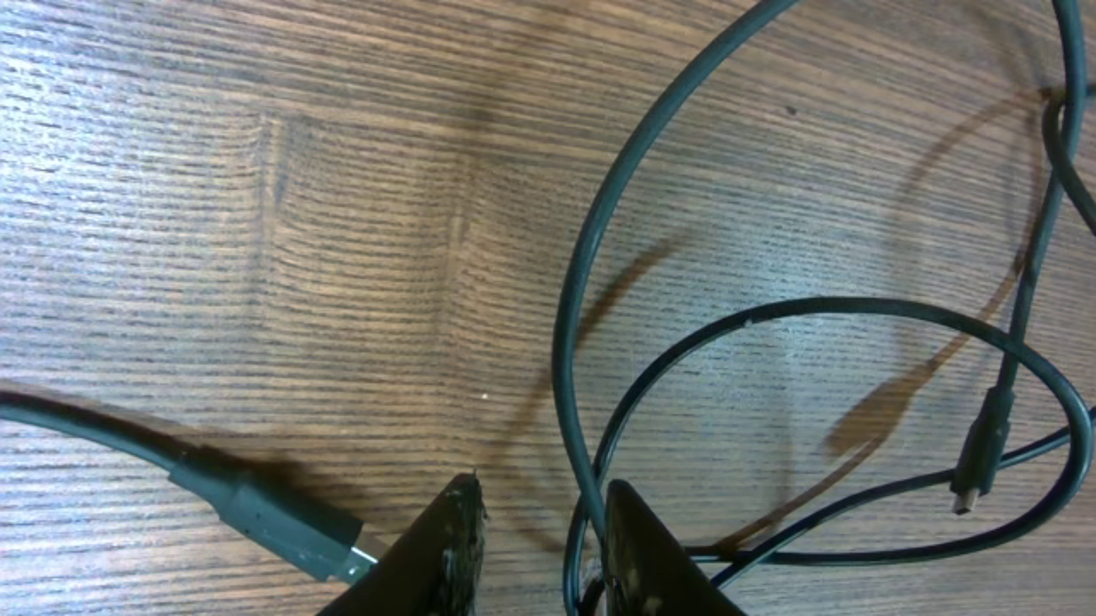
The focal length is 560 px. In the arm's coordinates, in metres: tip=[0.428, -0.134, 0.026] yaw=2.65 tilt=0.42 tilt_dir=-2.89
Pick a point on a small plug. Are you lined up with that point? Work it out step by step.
Small plug: pixel (983, 447)
Spot straight below the gripper: (495, 426)
Gap right in the image ~ 0.148 m
Gap up in the image ~ -0.020 m
Image right, in the arm's axes = (cos(yaw), sin(yaw)) = (cos(2.65), sin(2.65)) = (-0.882, 0.472)
Image up, in the arm's axes = (-sin(yaw), cos(yaw)) = (-0.472, -0.882)
Move = gap right * image right + gap up * image up = 0.148 * (-0.882, 0.472) + (-0.020) * (-0.472, -0.882) = (-0.121, 0.087) m
New position = tip + move = (0.428, -0.134) + (-0.121, 0.087) = (0.307, -0.047) m
Distance to move = sqrt((-0.121)**2 + 0.087**2) = 0.149 m
Lined up (within 0.02 m)? 0.149 >= 0.02, so no
